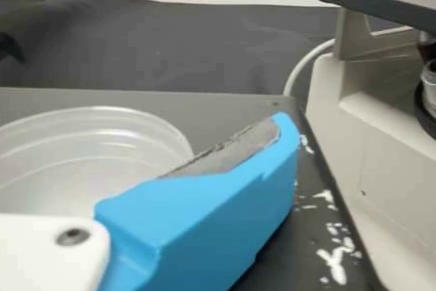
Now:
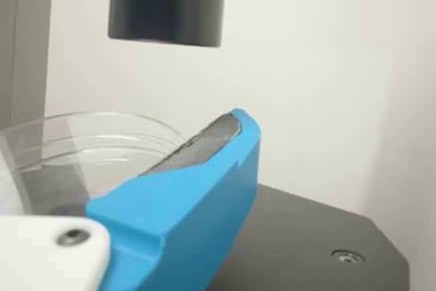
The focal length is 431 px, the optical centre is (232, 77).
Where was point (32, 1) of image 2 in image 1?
out of view
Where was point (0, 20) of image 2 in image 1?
out of view
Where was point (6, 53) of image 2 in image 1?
out of view
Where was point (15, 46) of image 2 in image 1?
out of view
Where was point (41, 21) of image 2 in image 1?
out of view
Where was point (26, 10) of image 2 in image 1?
out of view
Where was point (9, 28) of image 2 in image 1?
out of view
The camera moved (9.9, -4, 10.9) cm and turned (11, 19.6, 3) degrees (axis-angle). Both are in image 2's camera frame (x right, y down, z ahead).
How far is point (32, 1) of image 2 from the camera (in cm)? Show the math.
Match in image 1: out of view, so can't triangulate
Estimated depth ≈ 26.3 cm
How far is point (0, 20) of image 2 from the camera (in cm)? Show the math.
Match in image 1: out of view, so can't triangulate
Estimated depth ≈ 25.2 cm
